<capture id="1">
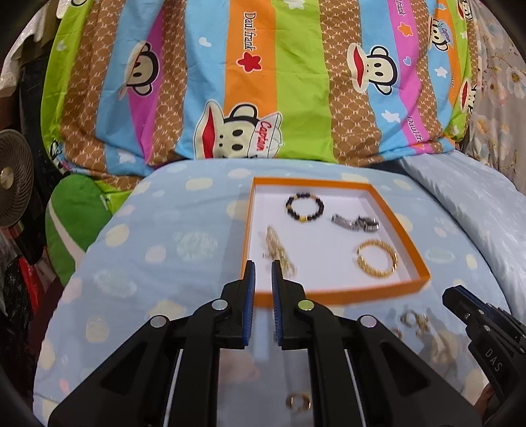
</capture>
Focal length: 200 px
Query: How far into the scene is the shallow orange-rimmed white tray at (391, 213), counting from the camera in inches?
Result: 10
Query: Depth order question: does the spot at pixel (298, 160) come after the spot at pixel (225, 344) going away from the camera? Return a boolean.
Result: True
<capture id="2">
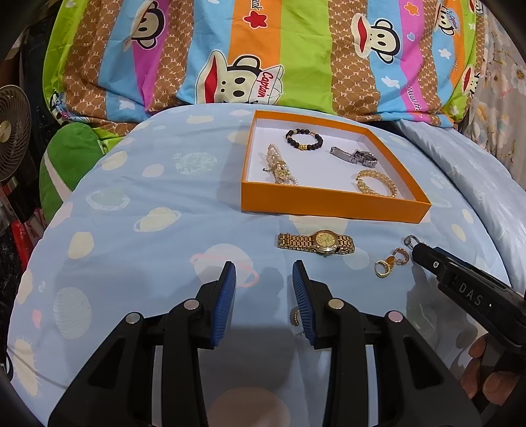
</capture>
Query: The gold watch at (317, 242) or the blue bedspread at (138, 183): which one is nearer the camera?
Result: gold watch
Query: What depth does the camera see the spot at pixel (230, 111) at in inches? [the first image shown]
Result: 17
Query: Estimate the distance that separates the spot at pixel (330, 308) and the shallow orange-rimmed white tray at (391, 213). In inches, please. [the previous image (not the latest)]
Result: 7
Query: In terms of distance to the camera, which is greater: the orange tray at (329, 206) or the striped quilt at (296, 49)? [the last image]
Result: striped quilt
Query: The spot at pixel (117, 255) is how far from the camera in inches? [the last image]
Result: 5
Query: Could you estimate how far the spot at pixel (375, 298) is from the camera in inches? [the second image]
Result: 5
